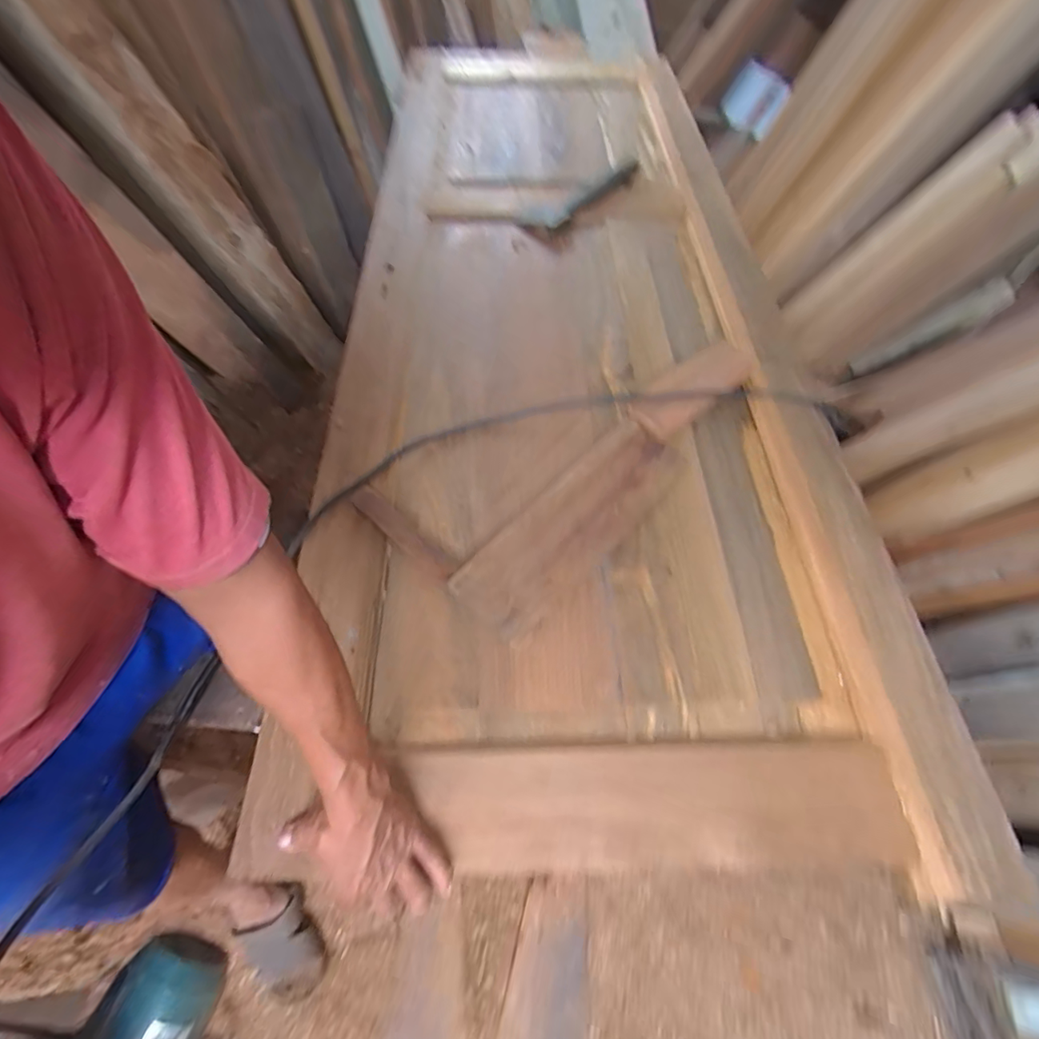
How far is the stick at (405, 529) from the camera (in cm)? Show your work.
Edges: (357, 493), (452, 575)
Physical size ≈ 16.9 cm
Size in pixels = √((452 − 357)² + (575 − 493)²) = 125 px
Focal length ≈ 490 px
Distance from the camera = focal length × physical size ÷ size in pixels = 490 × 16.9 ÷ 125 = 66.2 cm
